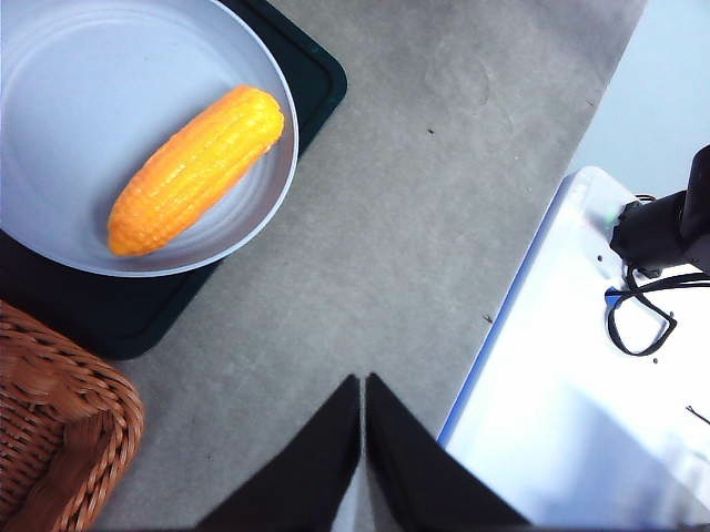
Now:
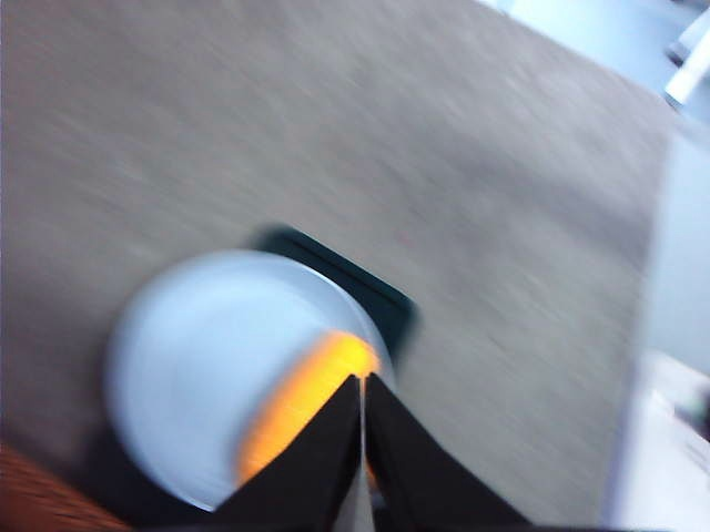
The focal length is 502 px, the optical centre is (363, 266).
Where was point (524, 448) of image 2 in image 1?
[441, 243]
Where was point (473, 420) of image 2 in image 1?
[394, 210]
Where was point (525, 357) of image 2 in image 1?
[460, 153]
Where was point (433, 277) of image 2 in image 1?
[374, 47]
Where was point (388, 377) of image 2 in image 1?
[308, 154]
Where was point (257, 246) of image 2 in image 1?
out of view
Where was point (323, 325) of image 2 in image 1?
[234, 82]
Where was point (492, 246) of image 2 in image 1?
[447, 21]
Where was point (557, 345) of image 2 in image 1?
[496, 144]
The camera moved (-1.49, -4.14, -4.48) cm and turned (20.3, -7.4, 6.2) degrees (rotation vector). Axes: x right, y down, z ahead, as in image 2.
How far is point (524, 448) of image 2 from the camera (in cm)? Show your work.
Same point in image 1: (441, 243)
Lens distortion: small
Without the rotation = (441, 243) rotated by (-20.3, 7.4, -6.2) degrees = (522, 415)
Disparity in y = 415 - 448 = -33 px
Pixels from centre = 415 - 266 = 149 px
Depth = (focal length * move down - pixels from centre * move ahead) / disparity = (502 * (-4.14) - 149 * (-4.48)) / (-33) = (-2078.28 - (-667.52)) / (-33) = -1410.76 / (-33) = 42.8 cm
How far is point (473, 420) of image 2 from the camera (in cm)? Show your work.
Same point in image 1: (394, 210)
Lens distortion: small
Without the rotation = (394, 210) rotated by (-20.3, 7.4, -6.2) degrees = (465, 384)
Disparity in y = 384 - 420 = -36 px
Pixels from centre = 384 - 266 = 118 px
Depth = (focal length * move down - pixels from centre * move ahead) / disparity = (502 * (-4.14) - 118 * (-4.48)) / (-36) = (-2078.28 - (-528.64)) / (-36) = -1549.64 / (-36) = 43.0 cm
